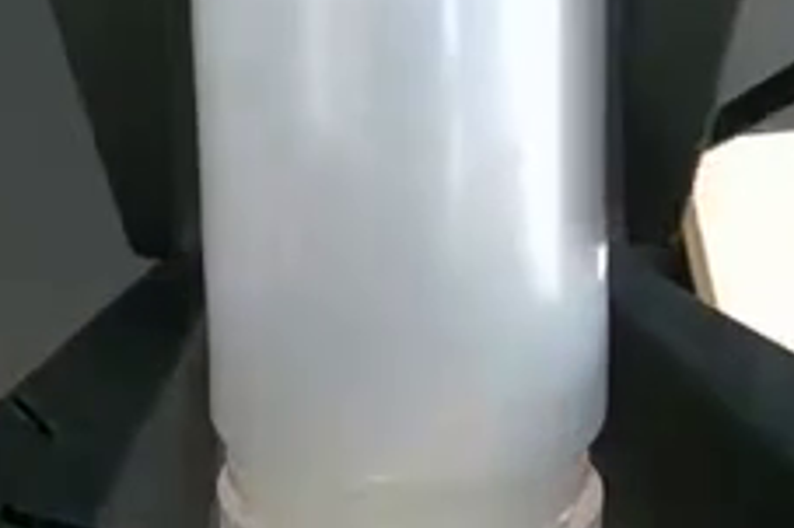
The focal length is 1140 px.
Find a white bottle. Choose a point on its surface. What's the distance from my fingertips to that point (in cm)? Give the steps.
Where the fingertips would meet: pixel (425, 319), depth ≈ 10.9 cm
White bottle: pixel (400, 33), depth ≈ 7.8 cm
Ahead = object depth − fingertip depth = 7.8 − 10.9 = -3.1 cm
Right of the fingertips ≈ -0.5 cm
Down from the fingertips ≈ -2.5 cm
Distance = √(ahead² + right² + down²) = √((-3.1)² + (-0.5)² + (-2.5)²) = 4.0 cm
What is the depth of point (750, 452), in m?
0.070
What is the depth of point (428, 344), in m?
0.080
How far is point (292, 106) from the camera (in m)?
0.081
